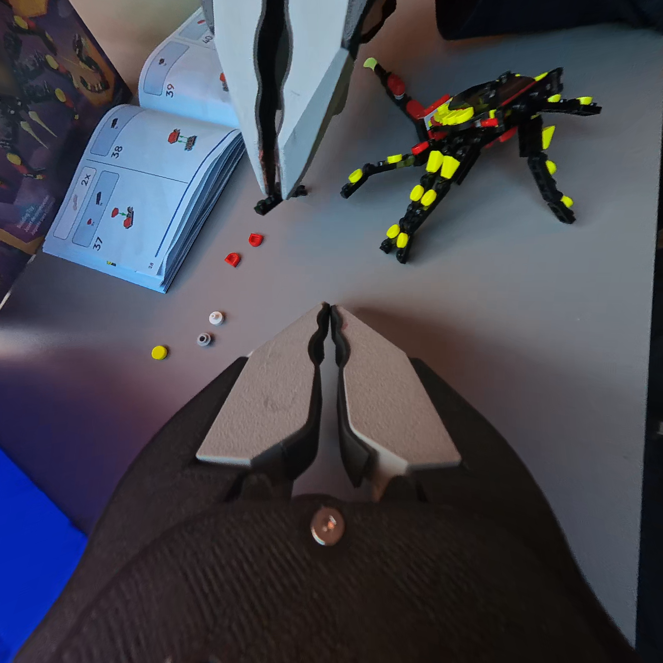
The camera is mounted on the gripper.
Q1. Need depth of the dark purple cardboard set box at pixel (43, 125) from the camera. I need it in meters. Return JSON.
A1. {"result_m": 0.18}

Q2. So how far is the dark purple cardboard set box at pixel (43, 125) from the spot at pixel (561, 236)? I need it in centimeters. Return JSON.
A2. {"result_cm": 33}

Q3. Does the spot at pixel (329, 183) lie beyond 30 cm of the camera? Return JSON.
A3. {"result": false}

